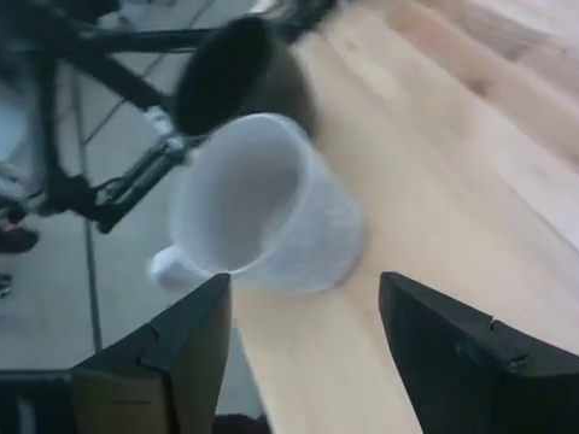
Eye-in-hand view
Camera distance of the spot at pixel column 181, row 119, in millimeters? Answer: 306mm
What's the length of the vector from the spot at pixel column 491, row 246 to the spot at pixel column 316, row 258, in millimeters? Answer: 98mm
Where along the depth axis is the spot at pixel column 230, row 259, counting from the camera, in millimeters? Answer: 254mm
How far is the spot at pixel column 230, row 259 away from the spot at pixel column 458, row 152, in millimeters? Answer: 283mm
